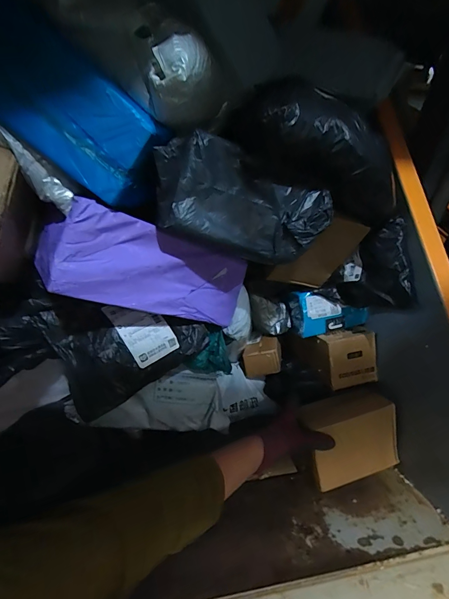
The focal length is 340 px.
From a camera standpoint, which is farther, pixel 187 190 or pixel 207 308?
pixel 207 308

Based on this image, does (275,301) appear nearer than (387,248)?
No

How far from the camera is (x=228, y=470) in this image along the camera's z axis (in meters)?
0.46

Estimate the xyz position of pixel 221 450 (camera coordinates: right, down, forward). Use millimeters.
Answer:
(-5, 213, 480)

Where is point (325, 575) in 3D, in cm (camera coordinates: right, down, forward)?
(13.0, 35.4, 43.6)

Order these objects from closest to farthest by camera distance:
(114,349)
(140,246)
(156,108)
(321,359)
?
(156,108), (140,246), (114,349), (321,359)

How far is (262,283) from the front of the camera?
669 millimetres

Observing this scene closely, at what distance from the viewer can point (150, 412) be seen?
0.58 meters

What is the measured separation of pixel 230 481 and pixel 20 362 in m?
0.35

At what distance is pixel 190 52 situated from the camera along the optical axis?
35.1cm

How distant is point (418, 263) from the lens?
51.2 centimetres

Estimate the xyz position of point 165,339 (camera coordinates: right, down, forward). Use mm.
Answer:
(-95, 64, 545)

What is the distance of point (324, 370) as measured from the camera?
2.199 feet

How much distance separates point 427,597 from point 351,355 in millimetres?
342

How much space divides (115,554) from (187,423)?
11.96 inches

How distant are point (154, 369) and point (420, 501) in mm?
479

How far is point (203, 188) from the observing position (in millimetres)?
448

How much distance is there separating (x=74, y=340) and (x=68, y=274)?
0.14m

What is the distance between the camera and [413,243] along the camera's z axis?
52.2 centimetres

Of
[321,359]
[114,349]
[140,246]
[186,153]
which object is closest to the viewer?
[186,153]

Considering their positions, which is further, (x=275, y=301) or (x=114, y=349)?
(x=275, y=301)

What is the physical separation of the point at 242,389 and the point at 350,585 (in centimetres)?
34.5

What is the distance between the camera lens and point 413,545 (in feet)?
1.54
